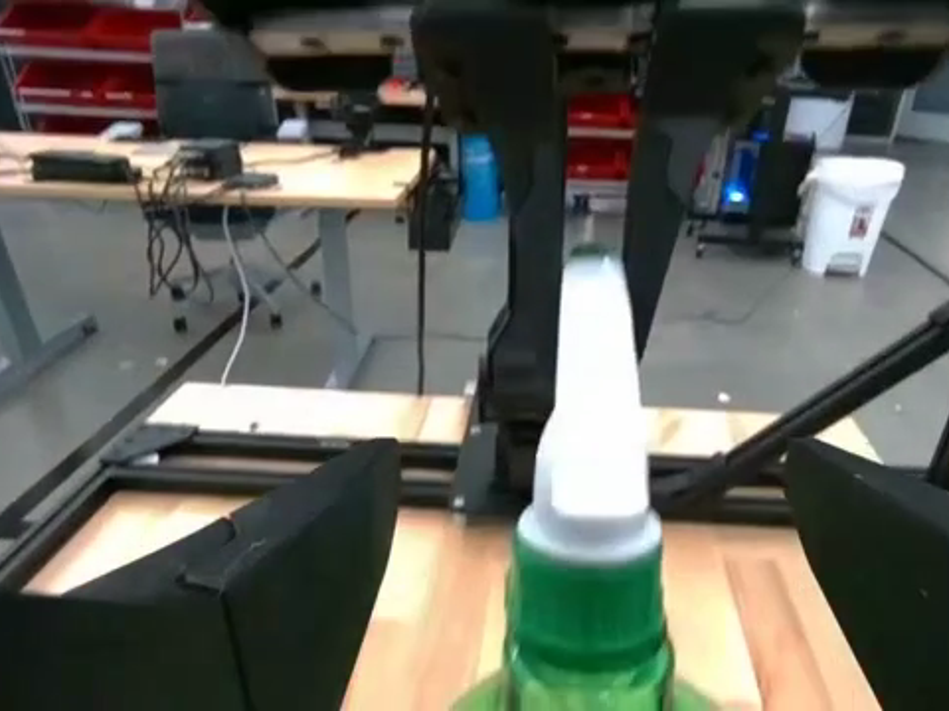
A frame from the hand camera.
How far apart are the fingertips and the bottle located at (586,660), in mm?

About 32 mm.

